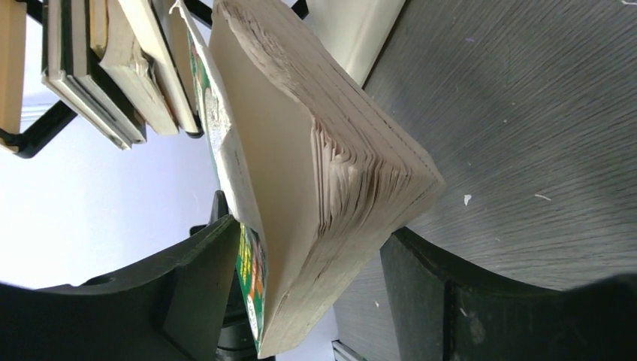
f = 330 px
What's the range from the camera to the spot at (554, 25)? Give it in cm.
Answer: 16.0 cm
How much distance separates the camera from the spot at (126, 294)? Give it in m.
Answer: 0.061 m
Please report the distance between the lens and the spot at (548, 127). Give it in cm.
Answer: 17.1 cm
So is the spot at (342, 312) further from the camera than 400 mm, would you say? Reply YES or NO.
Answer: YES
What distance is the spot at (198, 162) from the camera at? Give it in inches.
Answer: 34.7 in
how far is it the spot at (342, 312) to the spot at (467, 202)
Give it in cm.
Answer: 52.5 cm
